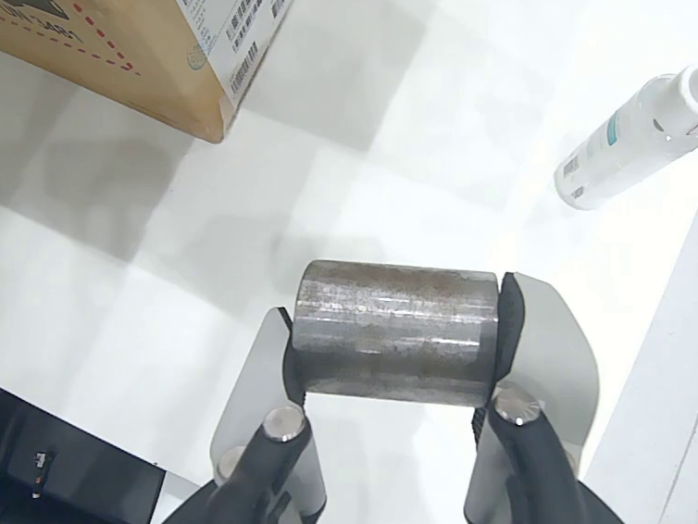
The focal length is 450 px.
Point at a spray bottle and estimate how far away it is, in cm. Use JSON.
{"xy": [670, 116], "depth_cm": 19.2}
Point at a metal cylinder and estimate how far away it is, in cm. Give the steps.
Position in the image: (374, 330)
Edges: (389, 398), (399, 266)
Size in pixels = √((399 − 389)² + (398 − 266)²) = 132 px
True size ≈ 3.3 cm
Depth = focal length × true size ÷ size in pixels = 450 × 3.3 ÷ 132 = 11.2 cm
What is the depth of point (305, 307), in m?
0.109
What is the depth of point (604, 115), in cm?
30.4
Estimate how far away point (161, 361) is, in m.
0.274
